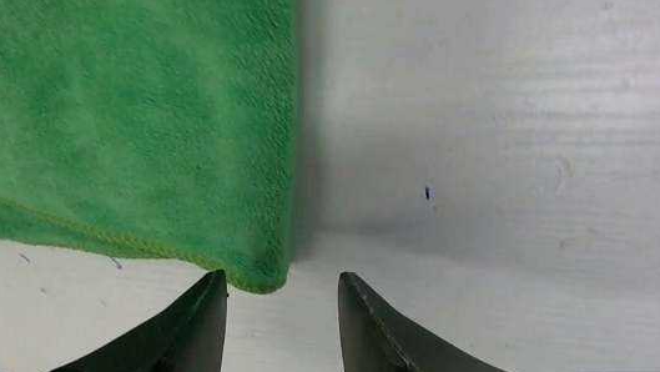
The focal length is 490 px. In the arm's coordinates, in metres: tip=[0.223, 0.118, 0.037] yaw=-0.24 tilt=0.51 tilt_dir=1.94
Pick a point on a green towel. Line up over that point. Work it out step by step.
Green towel: pixel (85, 74)
Where the gripper would land: (306, 241)
Error right in the image ≈ -0.067 m
Error up in the image ≈ 0.058 m
Image right, in the arm's axes = (cos(yaw), sin(yaw)) = (cos(-0.24), sin(-0.24)) = (0.971, -0.238)
Image up, in the arm's axes = (-sin(yaw), cos(yaw)) = (0.238, 0.971)
Move = error right * image right + error up * image up = -0.067 * (0.971, -0.238) + 0.058 * (0.238, 0.971) = (-0.051, 0.072) m
Target = tip + move = (0.223, 0.118) + (-0.051, 0.072) = (0.172, 0.190) m
Length of the move = sqrt((-0.051)^2 + 0.072^2) = 0.088 m
Lined up already (within 0.02 m)? 0.088 >= 0.02, so no
